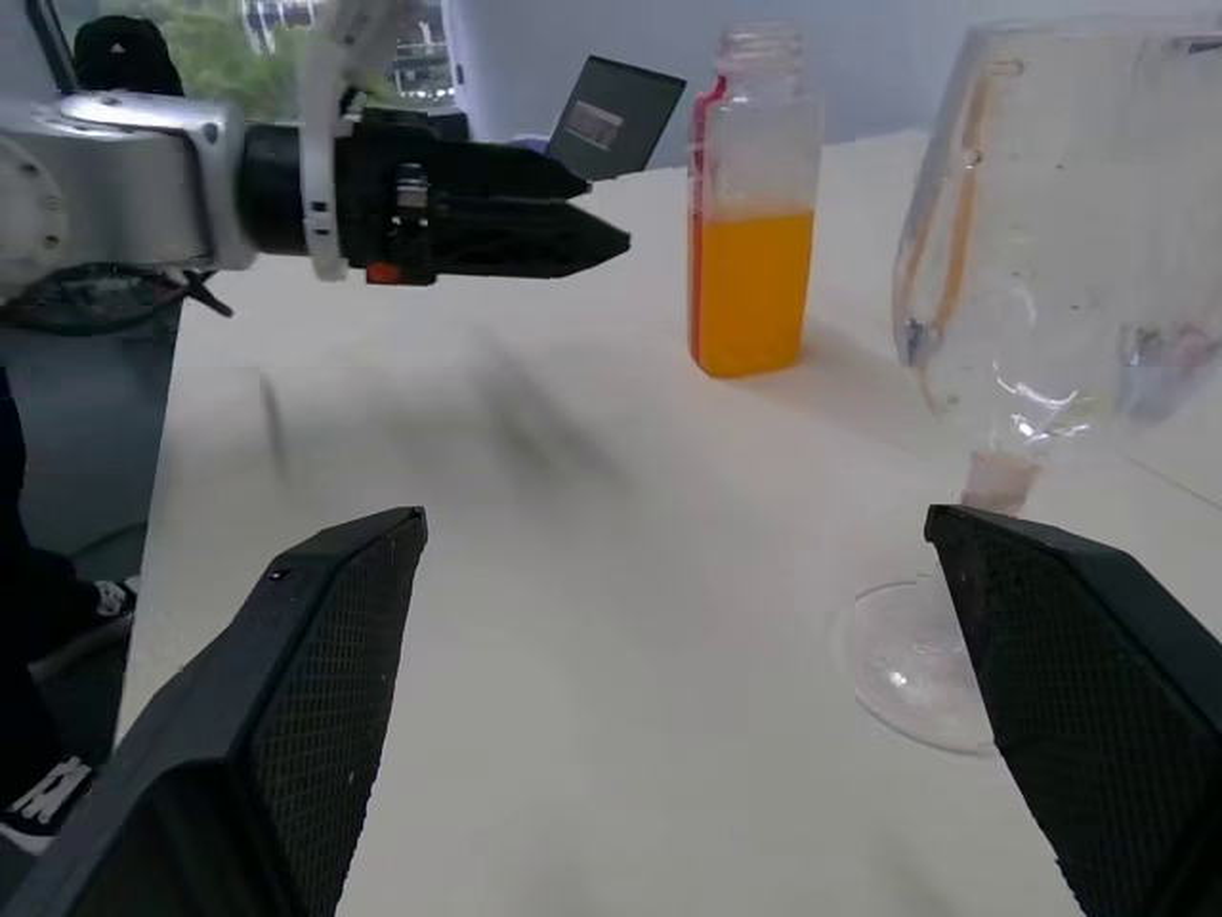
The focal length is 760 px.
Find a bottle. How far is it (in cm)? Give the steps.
Position in the image: (757, 134)
Edge pixels: (692, 200), (814, 200)
Span in the image = 814 - 692 = 122 px
Physical span ≈ 5.6 cm
Distance from the camera = focal length · physical span / span in the image = 760 · 5.6 / 122 = 34.9 cm
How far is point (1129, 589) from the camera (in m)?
0.072
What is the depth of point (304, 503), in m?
0.326
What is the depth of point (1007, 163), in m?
0.144
